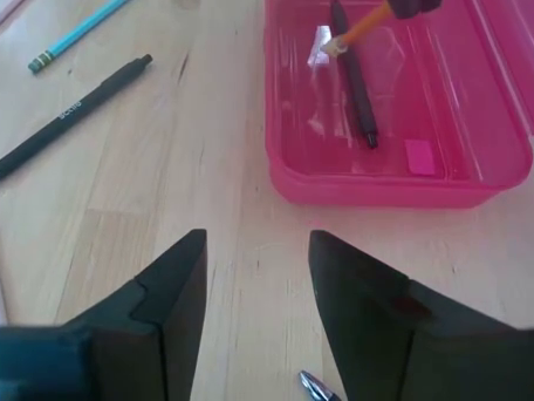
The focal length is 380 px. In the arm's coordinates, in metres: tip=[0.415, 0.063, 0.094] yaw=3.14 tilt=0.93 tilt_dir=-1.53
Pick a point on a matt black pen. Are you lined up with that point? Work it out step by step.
Matt black pen: pixel (64, 119)
Spot straight below the gripper: (256, 329)
Error right in the picture: about -0.124 m
Error up in the picture: about 0.134 m
Picture right, in the arm's axes = (cos(yaw), sin(yaw)) = (cos(3.14), sin(3.14)) = (-1.000, 0.002)
Picture up, in the arm's axes = (-sin(yaw), cos(yaw)) = (-0.002, -1.000)
Move = error right * picture right + error up * picture up = -0.124 * (-1.000, 0.002) + 0.134 * (-0.002, -1.000) = (0.124, -0.134) m
New position = tip + move = (0.415, 0.063) + (0.124, -0.134) = (0.539, -0.071) m
Distance to move = sqrt(0.124^2 + (-0.134)^2) = 0.183 m
Lined up (within 0.02 m)? 0.183 >= 0.02, so no
